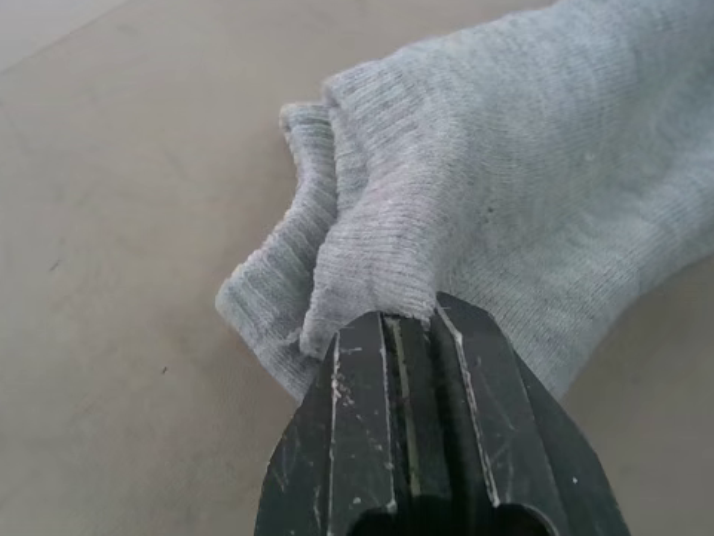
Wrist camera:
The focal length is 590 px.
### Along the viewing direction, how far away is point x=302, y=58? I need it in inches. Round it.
7 in

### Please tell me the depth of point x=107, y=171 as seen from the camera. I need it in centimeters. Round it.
15 cm

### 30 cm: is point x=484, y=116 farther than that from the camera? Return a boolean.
False

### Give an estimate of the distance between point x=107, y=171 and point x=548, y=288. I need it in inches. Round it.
4 in

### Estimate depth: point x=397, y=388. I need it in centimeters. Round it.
7 cm

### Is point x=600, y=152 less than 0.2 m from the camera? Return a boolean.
True

